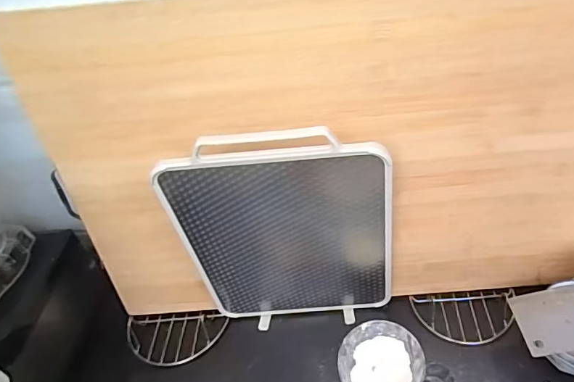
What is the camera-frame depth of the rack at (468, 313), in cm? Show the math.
Edges: (409, 303), (514, 294)
Real span across the view ≈ 17.3 cm
Apparent span = √((514 - 409)² + (303 - 294)²) = 105 px
Focal length ≈ 420 px
Depth = focal length × real span / apparent span = 420 × 17.3 / 105 = 69.2 cm
